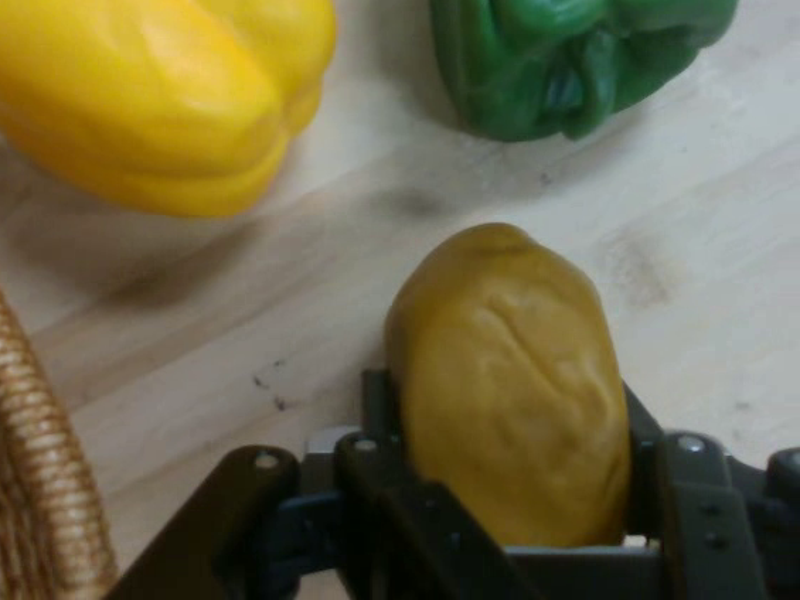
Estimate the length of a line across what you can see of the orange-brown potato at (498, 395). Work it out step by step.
Actual span ~ 4.0 cm
Opposite edges: (399, 417), (617, 369)
Span in the image = sqrt((617 - 399)**2 + (417 - 369)**2) = 223 px
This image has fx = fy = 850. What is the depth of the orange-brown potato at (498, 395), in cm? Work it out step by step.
Depth = focal length * actual span / span in the image = 850 * 4.0 / 223 = 15.2 cm
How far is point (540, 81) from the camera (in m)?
0.21
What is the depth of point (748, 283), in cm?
22.8
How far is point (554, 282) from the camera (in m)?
0.17
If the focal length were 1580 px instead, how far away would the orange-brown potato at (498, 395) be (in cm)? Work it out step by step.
Depth = focal length * actual span / span in the image = 1580 * 4.0 / 223 = 28.3 cm
